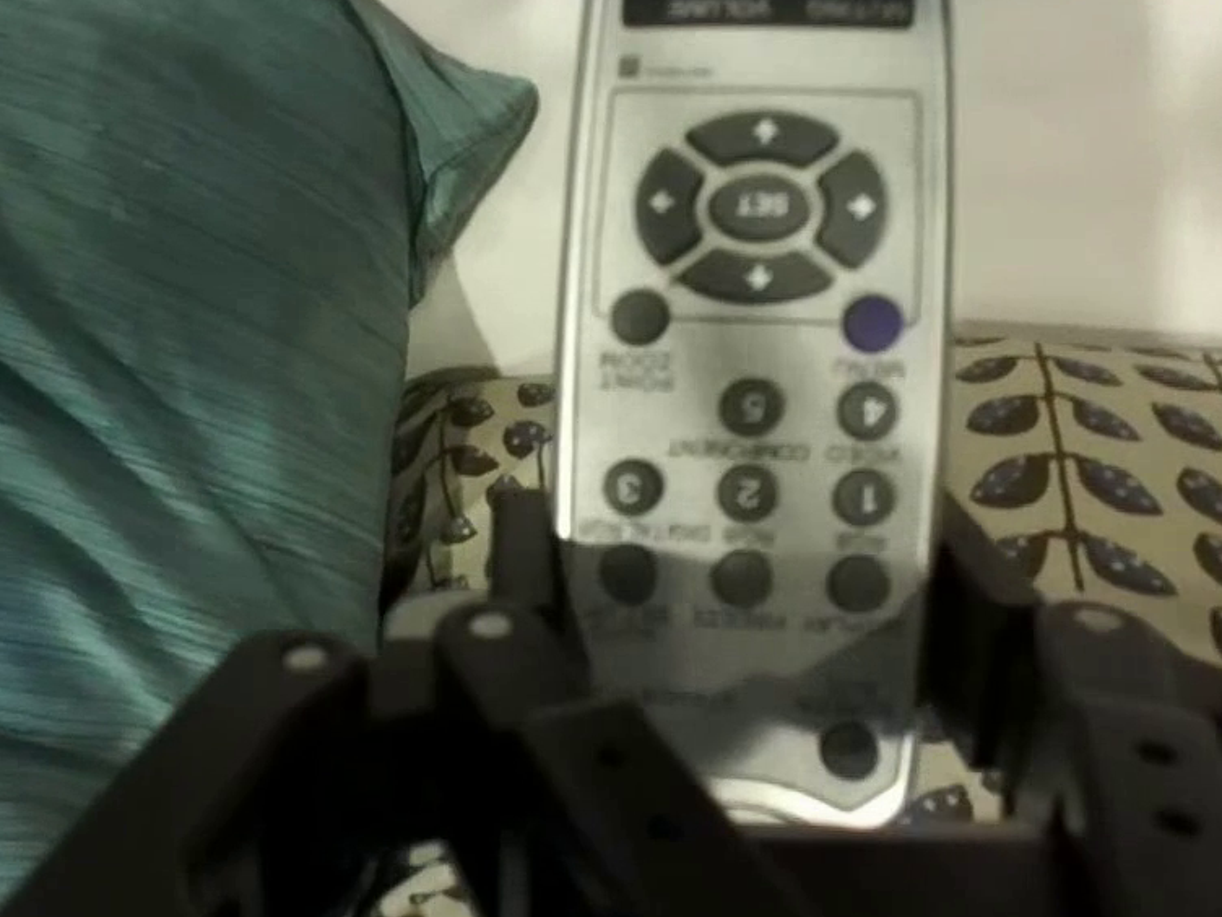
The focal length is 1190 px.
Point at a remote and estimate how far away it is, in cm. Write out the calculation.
Location: (758, 179)
Edge pixels: (561, 324), (944, 339)
Apparent span = √((944 - 561)² + (339 - 324)²) = 383 px
Physical span ≈ 4.8 cm
Distance = focal length × physical span / apparent span = 1190 × 4.8 / 383 = 14.9 cm
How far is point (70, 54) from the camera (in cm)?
29.8
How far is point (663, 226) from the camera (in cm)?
15.1
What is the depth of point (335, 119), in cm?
32.8
